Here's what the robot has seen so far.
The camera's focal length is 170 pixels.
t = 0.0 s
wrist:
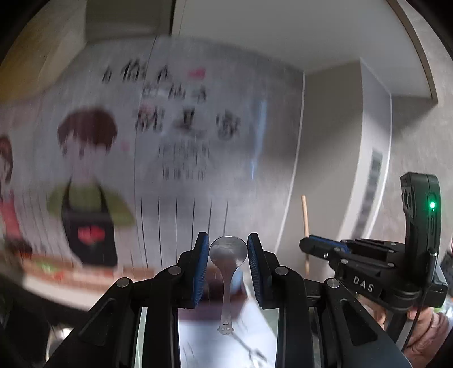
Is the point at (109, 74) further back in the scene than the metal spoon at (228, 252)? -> yes
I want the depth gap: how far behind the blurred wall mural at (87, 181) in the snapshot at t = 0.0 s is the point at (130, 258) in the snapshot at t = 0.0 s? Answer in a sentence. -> I'd say 3.3 inches.
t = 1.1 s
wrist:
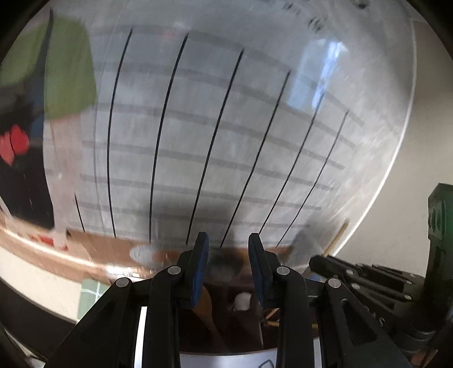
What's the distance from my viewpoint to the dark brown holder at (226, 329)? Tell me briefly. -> 5.4 inches or so.
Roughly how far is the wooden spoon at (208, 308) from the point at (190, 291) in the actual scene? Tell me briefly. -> ~4.3 inches
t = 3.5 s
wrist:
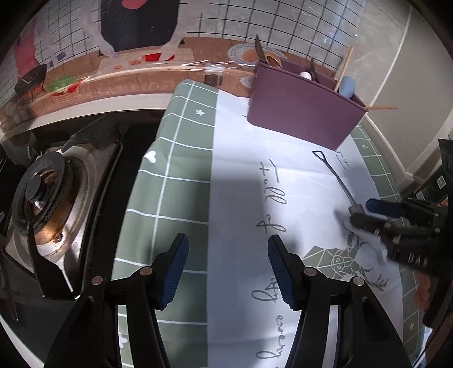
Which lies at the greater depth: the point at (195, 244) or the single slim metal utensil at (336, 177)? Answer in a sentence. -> The single slim metal utensil at (336, 177) is the farther one.
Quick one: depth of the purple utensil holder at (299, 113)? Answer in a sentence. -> The camera is 8.9 inches from the purple utensil holder at (299, 113).
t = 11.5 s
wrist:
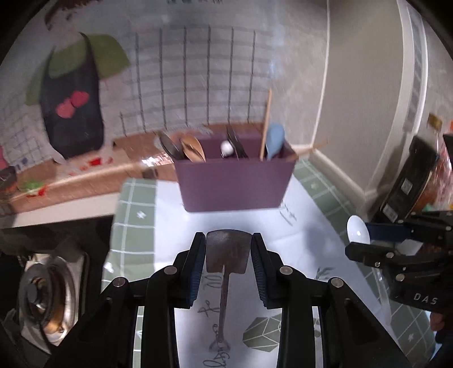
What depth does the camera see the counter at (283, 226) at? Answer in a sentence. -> I'd estimate 11.0 inches.
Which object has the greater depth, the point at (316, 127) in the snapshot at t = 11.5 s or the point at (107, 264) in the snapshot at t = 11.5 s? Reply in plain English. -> Probably the point at (316, 127) in the snapshot at t = 11.5 s.
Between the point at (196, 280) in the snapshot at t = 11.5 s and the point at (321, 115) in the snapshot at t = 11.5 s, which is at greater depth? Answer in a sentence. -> The point at (321, 115) in the snapshot at t = 11.5 s lies farther out.
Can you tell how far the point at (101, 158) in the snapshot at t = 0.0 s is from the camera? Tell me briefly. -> Looks like 11.6 inches.
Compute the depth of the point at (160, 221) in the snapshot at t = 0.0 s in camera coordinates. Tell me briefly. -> Depth: 15.0 inches.
